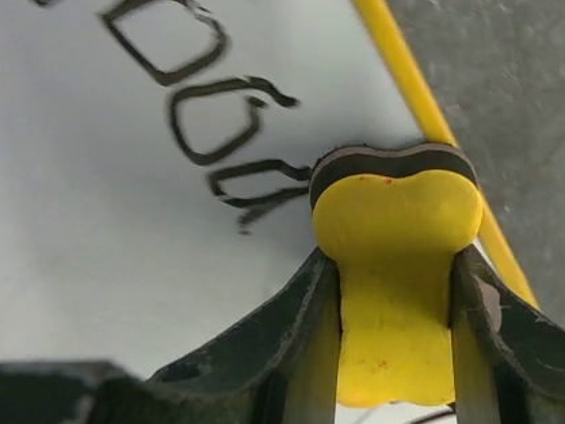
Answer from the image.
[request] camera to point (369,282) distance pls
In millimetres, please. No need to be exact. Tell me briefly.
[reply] The depth is 128 mm.
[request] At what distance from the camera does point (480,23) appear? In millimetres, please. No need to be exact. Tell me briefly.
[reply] Somewhere near 336 mm.
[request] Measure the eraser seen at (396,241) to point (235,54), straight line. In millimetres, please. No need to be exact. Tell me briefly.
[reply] Just about 53 mm.
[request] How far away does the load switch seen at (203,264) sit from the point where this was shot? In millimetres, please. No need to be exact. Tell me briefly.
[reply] I can't see the load switch here.
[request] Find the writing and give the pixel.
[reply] (179,86)
